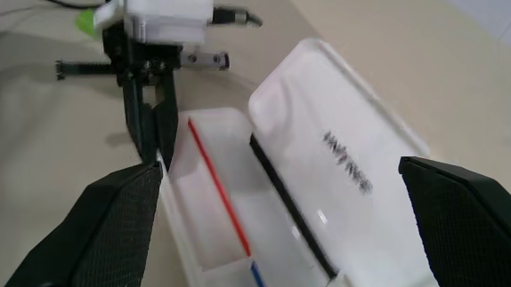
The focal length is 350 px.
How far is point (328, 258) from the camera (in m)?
0.237
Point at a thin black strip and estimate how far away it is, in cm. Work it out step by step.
Pixel: (293, 211)
Opposite edges: (250, 138), (334, 278)
Span in pixels = sqrt((334 - 250)^2 + (278 - 138)^2) = 163 px
True span ≈ 13.0 cm
Distance from the camera = focal length * true span / span in pixels = 350 * 13.0 / 163 = 27.9 cm
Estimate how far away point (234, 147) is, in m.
0.304
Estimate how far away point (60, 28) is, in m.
0.368
